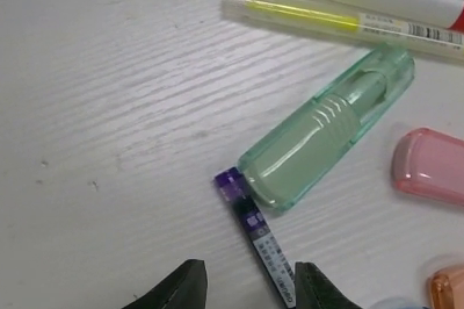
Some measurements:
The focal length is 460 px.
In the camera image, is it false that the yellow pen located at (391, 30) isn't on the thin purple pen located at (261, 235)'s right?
Yes
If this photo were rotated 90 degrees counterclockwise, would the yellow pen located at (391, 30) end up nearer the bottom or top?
Top
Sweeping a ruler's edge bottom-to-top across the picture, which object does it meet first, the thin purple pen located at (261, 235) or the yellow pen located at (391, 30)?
The thin purple pen
